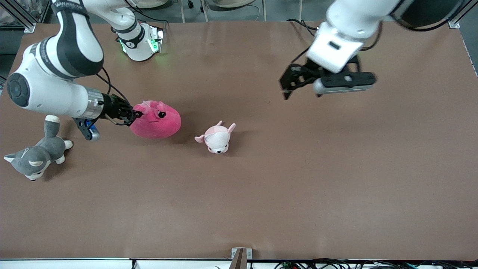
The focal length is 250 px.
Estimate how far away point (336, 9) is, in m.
0.402
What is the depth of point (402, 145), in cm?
111.0
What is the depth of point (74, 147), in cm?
113.6
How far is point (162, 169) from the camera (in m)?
1.088
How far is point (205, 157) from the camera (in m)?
1.105
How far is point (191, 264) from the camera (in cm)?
95.9
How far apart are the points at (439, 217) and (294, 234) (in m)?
0.589
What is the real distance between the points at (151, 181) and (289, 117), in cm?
68.9
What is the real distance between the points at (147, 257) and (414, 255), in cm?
103.2
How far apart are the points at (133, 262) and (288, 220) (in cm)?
63.2
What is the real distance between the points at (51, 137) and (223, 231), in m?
0.840
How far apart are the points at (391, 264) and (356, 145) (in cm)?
48.1
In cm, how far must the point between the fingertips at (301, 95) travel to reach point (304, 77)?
9.5
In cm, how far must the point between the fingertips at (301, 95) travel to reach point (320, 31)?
21.0
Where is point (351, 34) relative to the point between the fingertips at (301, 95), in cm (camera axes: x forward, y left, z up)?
-21.7, -2.7, 6.5
